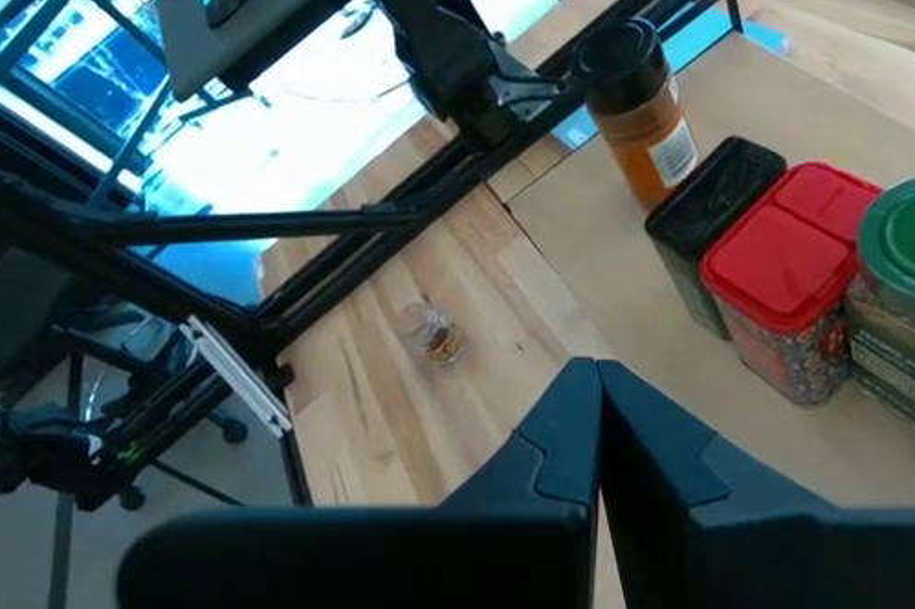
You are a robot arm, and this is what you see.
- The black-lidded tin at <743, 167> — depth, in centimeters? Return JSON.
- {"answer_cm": 24.5}
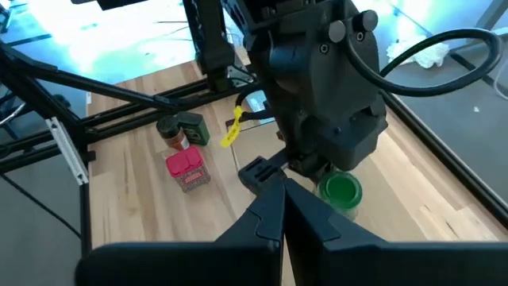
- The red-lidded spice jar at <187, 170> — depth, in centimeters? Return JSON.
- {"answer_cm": 48.3}
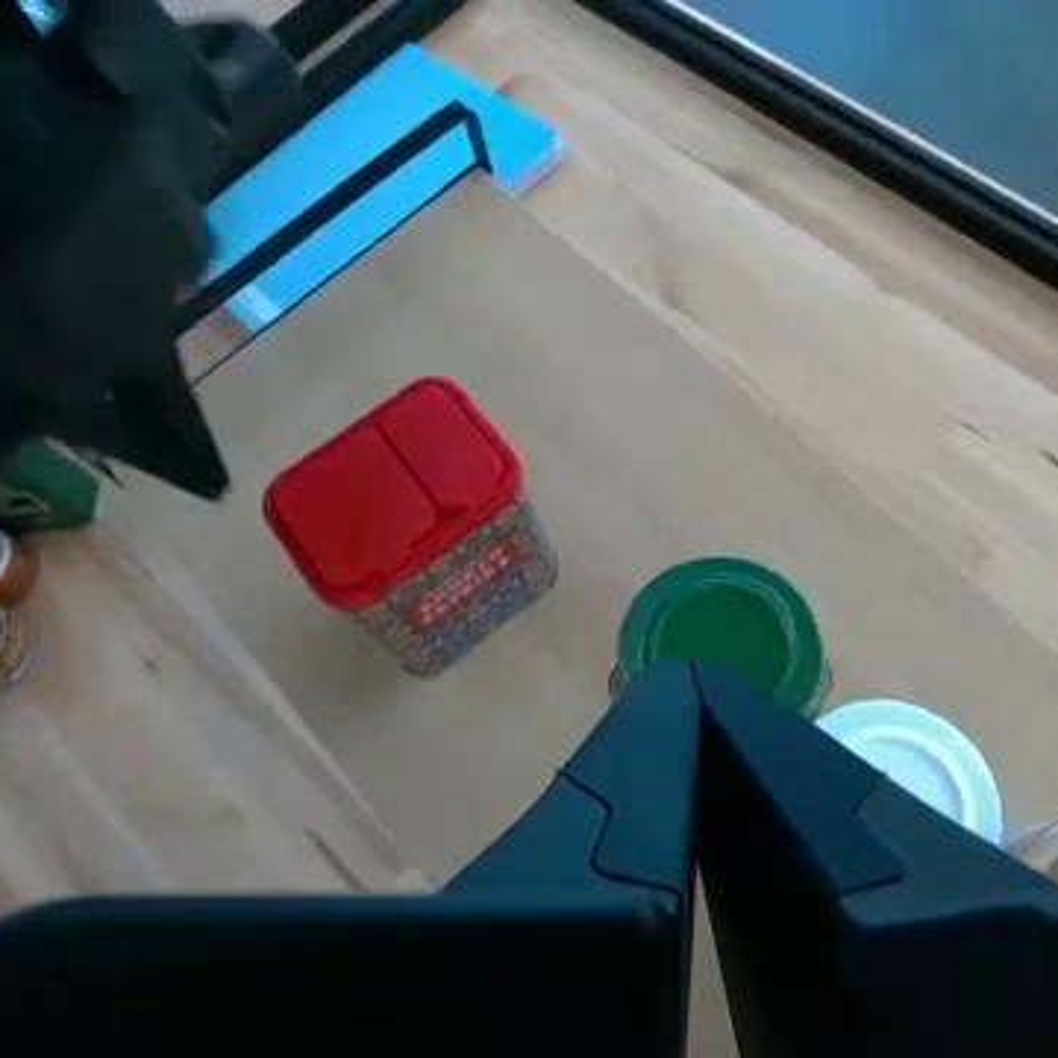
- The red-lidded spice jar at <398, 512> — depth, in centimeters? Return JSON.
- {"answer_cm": 26.0}
